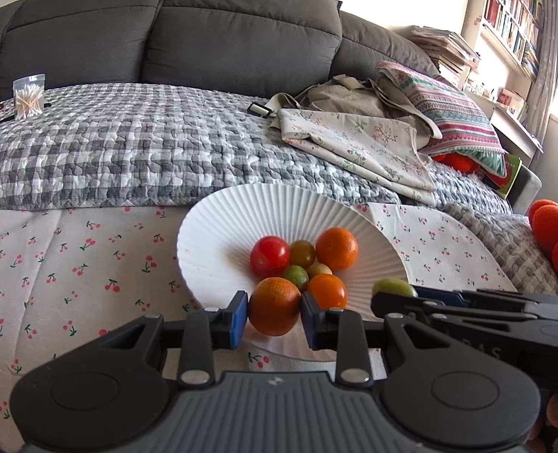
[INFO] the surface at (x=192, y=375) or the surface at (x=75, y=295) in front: surface at (x=192, y=375)
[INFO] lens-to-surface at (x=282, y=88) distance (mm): 719
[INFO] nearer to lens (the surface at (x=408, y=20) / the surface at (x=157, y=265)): surface at (x=157, y=265)
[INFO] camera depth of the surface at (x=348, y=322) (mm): 89
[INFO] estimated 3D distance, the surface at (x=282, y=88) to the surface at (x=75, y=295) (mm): 732
